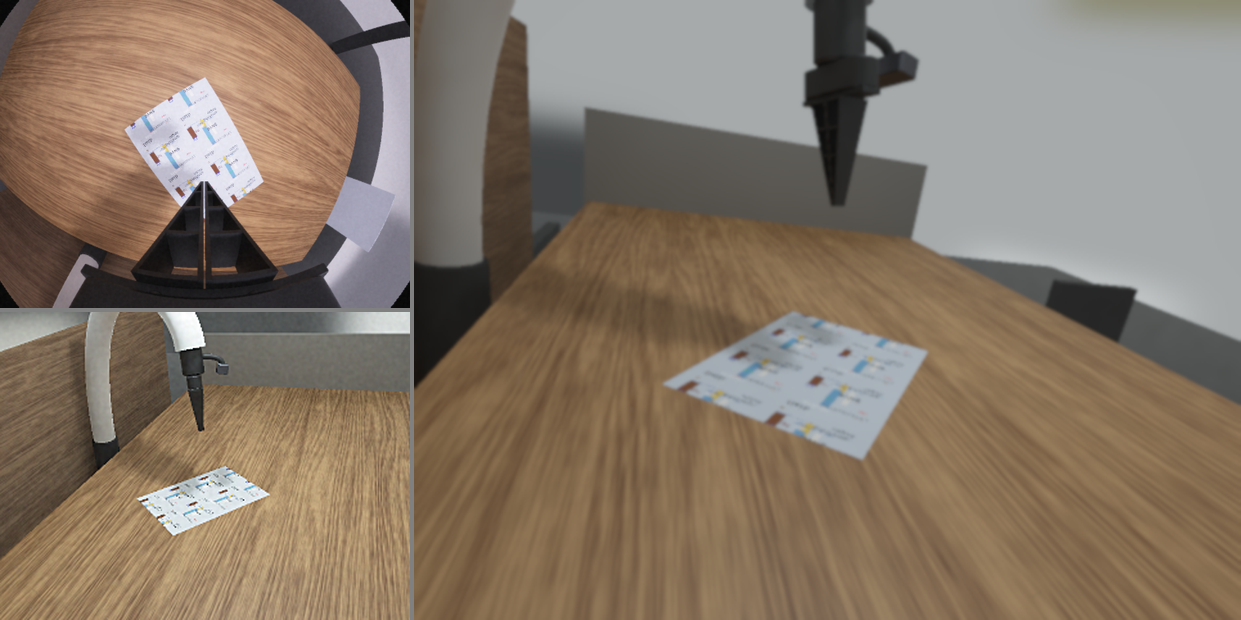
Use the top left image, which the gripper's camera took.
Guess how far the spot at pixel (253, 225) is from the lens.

~399 millimeters

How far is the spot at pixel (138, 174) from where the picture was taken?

~312 millimeters

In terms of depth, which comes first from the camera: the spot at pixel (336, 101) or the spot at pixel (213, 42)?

the spot at pixel (213, 42)

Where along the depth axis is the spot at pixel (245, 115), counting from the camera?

~334 millimeters

